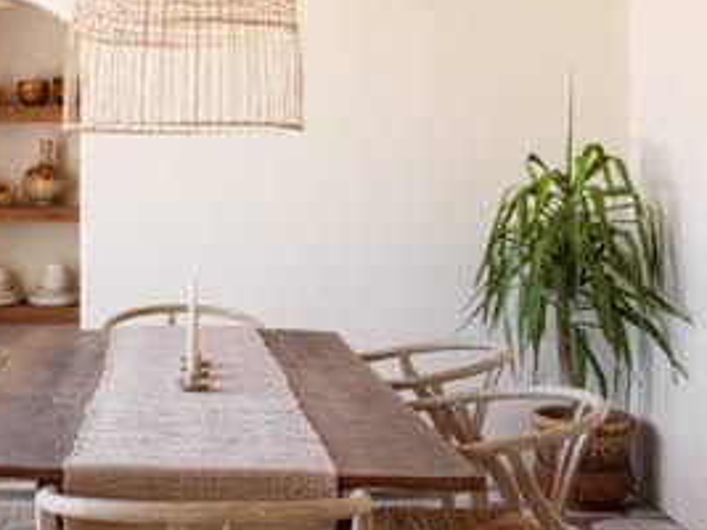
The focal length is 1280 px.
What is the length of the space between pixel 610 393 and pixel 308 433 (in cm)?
282

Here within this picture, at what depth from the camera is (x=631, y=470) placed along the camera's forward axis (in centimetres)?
499

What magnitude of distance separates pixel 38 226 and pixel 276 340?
241 centimetres

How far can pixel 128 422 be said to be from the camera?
2628mm

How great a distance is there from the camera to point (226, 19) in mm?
2897

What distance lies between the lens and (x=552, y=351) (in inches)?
204

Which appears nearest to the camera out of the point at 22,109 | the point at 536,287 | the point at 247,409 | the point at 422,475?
the point at 422,475

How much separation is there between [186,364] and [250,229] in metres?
1.86

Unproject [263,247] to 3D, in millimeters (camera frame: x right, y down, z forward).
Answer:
(-359, -68, 5064)

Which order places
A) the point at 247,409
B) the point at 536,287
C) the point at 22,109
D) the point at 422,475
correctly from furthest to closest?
the point at 22,109 > the point at 536,287 > the point at 247,409 > the point at 422,475

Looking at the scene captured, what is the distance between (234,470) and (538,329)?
7.98ft

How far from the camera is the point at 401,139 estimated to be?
5.10 m

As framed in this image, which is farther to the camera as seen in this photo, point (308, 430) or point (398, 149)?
point (398, 149)

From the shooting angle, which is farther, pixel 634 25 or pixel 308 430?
pixel 634 25

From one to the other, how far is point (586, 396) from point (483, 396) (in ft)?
1.09

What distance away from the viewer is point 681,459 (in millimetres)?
4734

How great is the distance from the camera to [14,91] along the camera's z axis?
5.85m

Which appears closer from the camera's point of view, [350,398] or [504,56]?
[350,398]

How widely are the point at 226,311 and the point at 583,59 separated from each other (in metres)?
1.77

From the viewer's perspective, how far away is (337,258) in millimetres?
5104

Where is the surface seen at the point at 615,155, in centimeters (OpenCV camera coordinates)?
(102, -44, 521)

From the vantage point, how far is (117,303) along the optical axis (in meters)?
5.03

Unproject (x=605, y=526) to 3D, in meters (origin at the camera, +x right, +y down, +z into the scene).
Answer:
(0.88, 0.92, 4.72)
